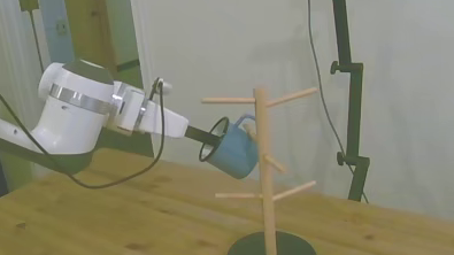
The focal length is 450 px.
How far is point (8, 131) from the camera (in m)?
0.61
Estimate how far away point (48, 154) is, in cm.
66.2
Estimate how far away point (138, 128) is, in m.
0.73
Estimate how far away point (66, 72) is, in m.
0.68
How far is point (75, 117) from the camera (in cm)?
67.4
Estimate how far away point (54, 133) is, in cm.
67.2
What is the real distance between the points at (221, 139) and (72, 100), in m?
0.29
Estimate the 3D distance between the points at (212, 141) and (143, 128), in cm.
15.3
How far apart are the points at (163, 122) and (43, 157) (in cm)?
19.2
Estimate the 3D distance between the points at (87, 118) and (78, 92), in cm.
4.3
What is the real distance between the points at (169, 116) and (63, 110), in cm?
16.5
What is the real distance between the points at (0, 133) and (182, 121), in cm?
27.4
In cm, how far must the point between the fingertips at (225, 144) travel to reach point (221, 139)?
1.7
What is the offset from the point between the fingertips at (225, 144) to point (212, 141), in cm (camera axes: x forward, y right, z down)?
-1.4, -2.7, -0.6
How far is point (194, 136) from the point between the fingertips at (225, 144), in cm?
6.5
